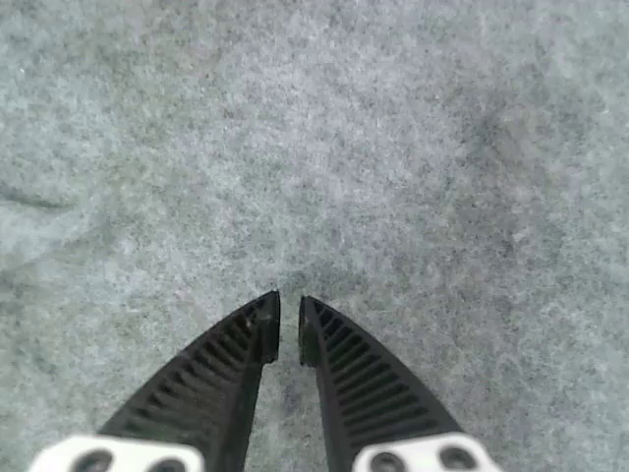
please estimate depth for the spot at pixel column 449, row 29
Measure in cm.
approximately 15.1 cm

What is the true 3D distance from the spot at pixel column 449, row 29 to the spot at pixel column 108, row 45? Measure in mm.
approximately 112 mm

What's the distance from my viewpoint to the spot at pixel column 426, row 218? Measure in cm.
approximately 14.4 cm

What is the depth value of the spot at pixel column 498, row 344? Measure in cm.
approximately 14.2 cm

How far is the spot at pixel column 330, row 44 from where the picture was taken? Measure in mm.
approximately 148 mm

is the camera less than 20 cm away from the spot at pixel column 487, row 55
yep

